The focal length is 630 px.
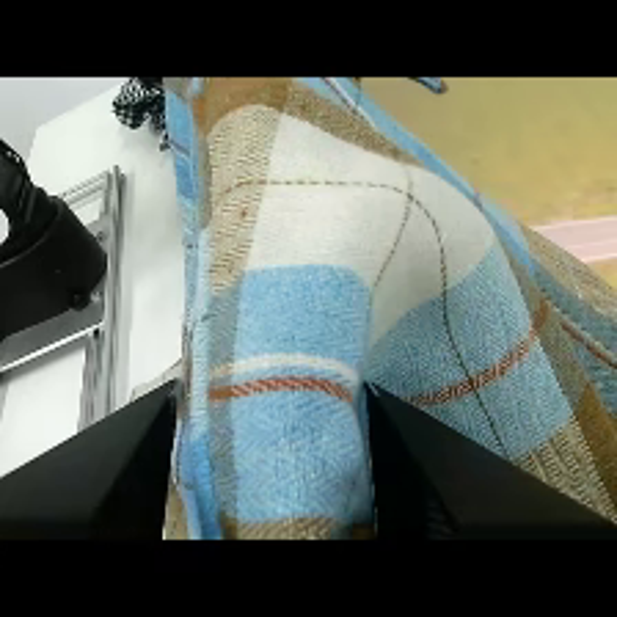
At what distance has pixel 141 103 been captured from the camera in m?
0.816

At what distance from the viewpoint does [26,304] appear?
598 millimetres

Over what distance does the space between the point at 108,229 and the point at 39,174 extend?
1.026 ft

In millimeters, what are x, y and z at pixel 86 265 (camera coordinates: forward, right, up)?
(617, -176, 74)

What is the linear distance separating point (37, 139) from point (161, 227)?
496 mm

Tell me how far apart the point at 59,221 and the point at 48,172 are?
386 millimetres

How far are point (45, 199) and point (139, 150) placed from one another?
0.932 feet

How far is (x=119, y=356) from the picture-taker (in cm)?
55.8

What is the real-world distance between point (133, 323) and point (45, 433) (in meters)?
0.124

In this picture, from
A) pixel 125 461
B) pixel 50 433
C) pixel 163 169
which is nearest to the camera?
pixel 125 461

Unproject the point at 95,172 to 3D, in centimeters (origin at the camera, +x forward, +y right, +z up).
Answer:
(84.2, -23.0, 22.6)

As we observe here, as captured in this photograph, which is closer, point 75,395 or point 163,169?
point 75,395

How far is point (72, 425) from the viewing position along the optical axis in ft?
1.717

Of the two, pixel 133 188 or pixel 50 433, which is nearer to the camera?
pixel 50 433

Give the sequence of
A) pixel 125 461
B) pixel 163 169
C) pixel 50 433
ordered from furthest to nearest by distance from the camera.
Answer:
pixel 163 169 > pixel 50 433 > pixel 125 461

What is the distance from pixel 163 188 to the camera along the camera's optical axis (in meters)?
0.738

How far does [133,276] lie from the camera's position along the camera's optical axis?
636 mm

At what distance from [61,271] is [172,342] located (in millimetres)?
145

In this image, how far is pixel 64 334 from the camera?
590mm

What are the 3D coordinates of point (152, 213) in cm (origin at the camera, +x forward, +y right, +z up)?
(70.8, -12.8, 14.4)

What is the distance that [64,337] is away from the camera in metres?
0.586

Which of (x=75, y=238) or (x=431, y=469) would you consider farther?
(x=75, y=238)

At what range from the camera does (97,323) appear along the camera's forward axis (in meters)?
0.585
